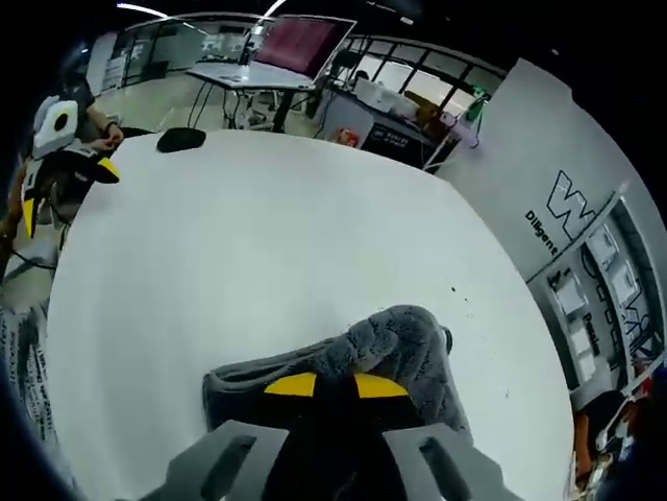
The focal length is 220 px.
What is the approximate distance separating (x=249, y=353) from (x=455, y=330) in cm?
29.0

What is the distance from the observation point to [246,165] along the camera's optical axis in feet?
1.08

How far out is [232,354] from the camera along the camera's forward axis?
165mm

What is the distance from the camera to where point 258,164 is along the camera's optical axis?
0.34 meters

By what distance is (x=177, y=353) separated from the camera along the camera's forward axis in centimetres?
14.2

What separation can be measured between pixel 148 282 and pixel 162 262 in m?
0.03

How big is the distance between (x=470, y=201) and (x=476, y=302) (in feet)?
7.52

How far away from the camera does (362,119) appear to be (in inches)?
68.34

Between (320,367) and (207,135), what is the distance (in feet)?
1.62

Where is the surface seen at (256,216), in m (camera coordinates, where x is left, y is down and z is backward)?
(0.102, -0.068, -0.269)

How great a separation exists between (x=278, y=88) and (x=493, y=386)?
759 millimetres

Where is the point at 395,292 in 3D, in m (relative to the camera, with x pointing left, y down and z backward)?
(-0.081, 0.032, -0.287)

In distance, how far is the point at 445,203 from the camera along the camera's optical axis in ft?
2.10

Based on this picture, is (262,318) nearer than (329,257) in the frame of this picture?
Yes

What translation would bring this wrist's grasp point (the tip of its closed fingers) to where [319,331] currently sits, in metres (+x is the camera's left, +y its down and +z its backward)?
(0.027, 0.006, -0.085)

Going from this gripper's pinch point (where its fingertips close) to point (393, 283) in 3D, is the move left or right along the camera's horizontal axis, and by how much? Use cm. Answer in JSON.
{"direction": "right", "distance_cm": 6.9}

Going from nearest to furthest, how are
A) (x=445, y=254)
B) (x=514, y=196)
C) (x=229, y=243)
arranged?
(x=229, y=243) → (x=445, y=254) → (x=514, y=196)

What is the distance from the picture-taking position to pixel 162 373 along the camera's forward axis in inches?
4.91

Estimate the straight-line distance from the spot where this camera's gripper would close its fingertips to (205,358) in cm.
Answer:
12.4

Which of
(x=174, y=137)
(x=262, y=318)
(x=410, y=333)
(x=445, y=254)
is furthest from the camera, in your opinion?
(x=445, y=254)

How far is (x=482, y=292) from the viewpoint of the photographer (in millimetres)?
400

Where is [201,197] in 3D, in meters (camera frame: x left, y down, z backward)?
(0.182, -0.097, -0.249)

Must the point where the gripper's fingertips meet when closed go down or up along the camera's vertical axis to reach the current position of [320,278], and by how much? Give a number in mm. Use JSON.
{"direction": "up", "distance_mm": 45}

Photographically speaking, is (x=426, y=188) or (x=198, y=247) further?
(x=426, y=188)

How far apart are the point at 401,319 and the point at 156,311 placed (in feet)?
0.67

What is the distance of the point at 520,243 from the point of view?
67.96 inches

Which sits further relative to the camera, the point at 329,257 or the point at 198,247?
the point at 329,257
